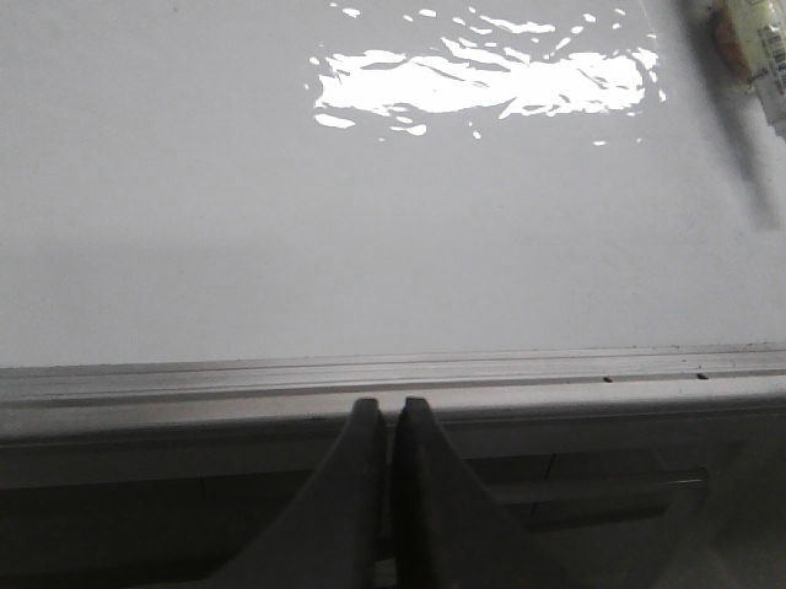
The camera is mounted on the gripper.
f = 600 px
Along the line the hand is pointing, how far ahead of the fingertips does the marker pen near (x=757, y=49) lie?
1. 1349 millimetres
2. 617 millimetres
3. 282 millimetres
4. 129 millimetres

4

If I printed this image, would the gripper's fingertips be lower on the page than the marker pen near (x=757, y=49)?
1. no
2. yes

2

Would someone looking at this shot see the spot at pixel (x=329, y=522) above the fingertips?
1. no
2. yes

1

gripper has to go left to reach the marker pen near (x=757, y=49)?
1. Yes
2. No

2

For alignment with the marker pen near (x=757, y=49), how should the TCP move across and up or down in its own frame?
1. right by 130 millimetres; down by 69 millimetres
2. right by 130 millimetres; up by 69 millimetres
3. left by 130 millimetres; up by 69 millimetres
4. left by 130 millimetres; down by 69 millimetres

2

